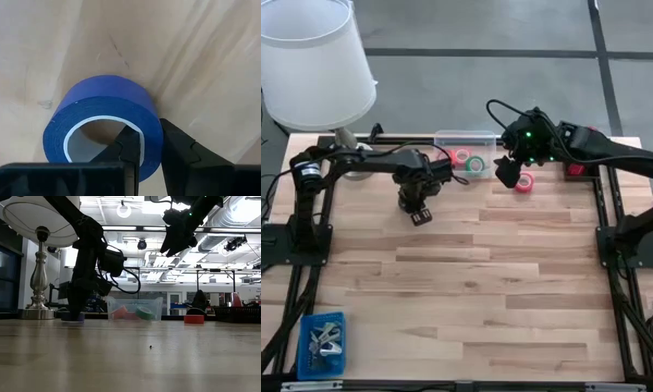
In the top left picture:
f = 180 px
Could you estimate how far the purple-blue tape roll at pixel <102, 111> is from the camera? -> 79 millimetres
Need depth of the surface at <87, 139> from the camera. -> 112 millimetres
What is the Euclidean distance between the purple-blue tape roll at pixel <102, 111> and the surface at <123, 149>? -> 21 millimetres
Which is closer to where the photo was taken from, the surface at <92, 138> or the surface at <123, 149>? -> the surface at <123, 149>
